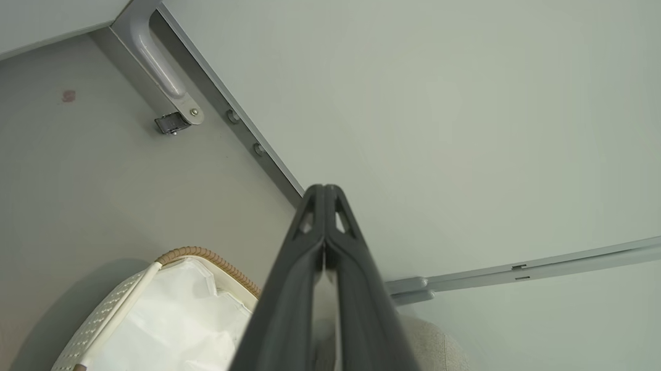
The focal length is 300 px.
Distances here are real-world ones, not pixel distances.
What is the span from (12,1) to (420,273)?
3.142ft

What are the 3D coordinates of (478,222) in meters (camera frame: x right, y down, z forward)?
(0.351, 0.087, 0.731)

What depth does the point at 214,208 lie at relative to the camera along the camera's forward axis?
61.5cm

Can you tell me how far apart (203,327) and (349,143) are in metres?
0.44

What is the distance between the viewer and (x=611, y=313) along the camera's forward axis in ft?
2.72

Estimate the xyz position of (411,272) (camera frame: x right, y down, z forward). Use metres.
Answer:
(0.237, 0.252, 0.896)

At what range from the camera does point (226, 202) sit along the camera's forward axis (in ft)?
2.13

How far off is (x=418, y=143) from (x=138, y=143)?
21.05 inches

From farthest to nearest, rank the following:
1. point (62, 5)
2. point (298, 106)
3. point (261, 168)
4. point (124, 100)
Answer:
point (261, 168) > point (298, 106) > point (124, 100) > point (62, 5)

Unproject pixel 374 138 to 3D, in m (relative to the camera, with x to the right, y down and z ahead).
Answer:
(0.096, -0.099, 0.642)

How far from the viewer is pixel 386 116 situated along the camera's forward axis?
0.60 meters

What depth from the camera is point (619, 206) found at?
2.075 feet

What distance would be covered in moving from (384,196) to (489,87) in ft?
1.05

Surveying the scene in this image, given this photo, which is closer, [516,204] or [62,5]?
[62,5]

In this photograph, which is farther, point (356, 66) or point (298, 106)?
point (298, 106)

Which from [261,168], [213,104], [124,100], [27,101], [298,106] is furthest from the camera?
[261,168]

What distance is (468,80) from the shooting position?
0.53m

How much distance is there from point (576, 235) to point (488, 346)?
560 mm

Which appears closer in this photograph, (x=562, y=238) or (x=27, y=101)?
(x=27, y=101)

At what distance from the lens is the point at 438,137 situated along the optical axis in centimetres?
61.1

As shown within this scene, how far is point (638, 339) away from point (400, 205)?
845mm

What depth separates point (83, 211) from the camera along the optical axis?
0.41 meters

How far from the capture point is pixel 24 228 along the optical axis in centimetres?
35.1
